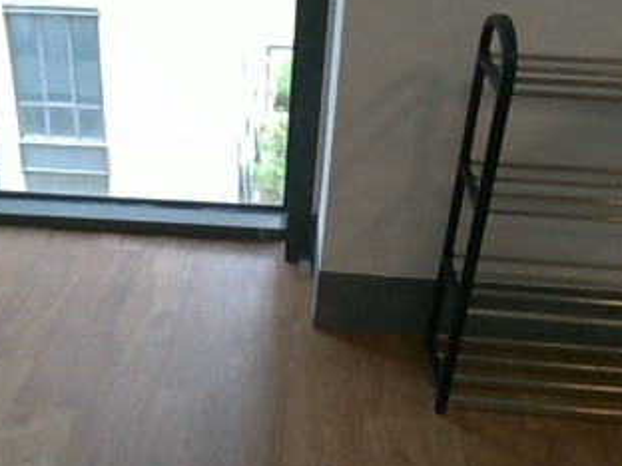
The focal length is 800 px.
> Which of the spot at (268, 243) and the spot at (52, 419) is at the greater distance from the camera?
Farther: the spot at (268, 243)
> What's the camera-distance offset of the spot at (38, 263) beyond the spot at (475, 36) in metres?
The spot at (38, 263) is 0.27 meters farther back.
> The spot at (6, 126) — depth in metres?
1.76 meters.
> Would the spot at (304, 291) be farther from the viewpoint than the spot at (34, 433)?
Yes
> Give an estimate of the distance between the spot at (268, 243) and the spot at (304, 291). (Unit: metres)
0.19 meters
> How much distance lies between the spot at (52, 419) and the spot at (6, 126), point to point in metres?
About 0.93 meters apart.
